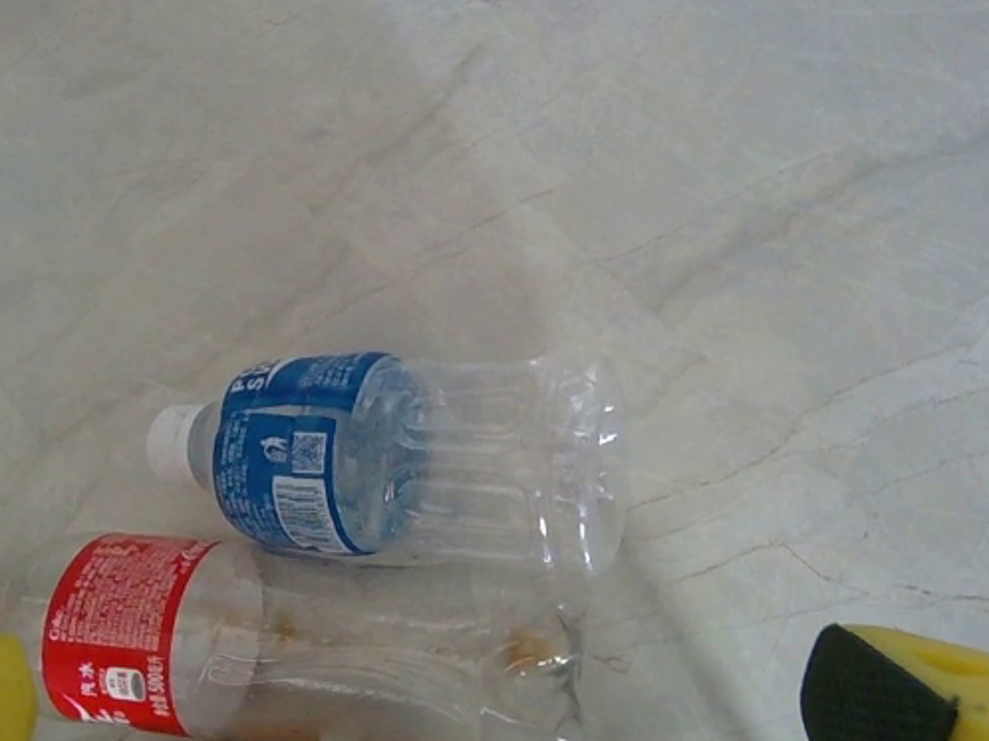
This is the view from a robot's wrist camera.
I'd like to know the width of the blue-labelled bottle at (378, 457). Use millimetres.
64
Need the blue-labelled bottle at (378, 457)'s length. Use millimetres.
160
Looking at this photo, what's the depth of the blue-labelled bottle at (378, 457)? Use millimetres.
221
